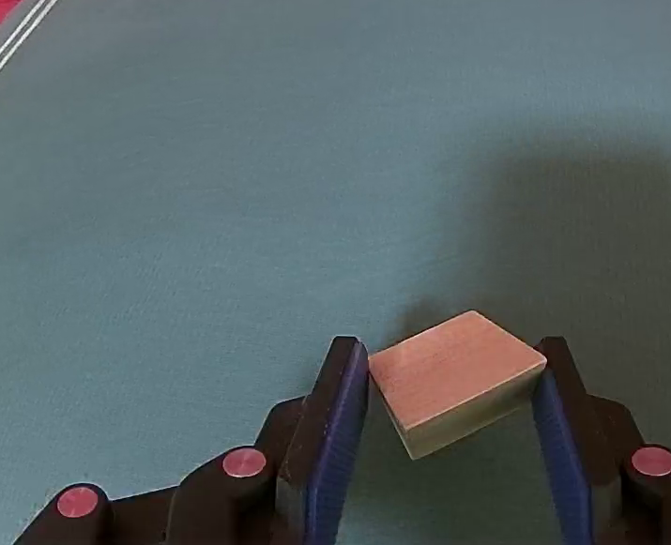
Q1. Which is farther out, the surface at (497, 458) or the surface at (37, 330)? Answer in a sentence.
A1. The surface at (37, 330) is farther.

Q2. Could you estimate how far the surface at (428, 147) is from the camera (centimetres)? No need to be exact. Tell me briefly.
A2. 21 centimeters or so.

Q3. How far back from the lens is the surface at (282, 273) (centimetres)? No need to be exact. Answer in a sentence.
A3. It's about 18 centimeters away.

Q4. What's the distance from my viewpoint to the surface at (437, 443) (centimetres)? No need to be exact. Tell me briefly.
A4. 11 centimeters, roughly.

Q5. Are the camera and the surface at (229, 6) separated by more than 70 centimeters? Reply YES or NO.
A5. NO.

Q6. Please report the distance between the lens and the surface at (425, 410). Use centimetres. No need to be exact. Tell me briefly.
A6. 10 centimeters from the camera.

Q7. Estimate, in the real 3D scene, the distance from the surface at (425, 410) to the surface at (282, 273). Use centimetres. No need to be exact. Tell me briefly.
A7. Somewhere around 9 centimeters.

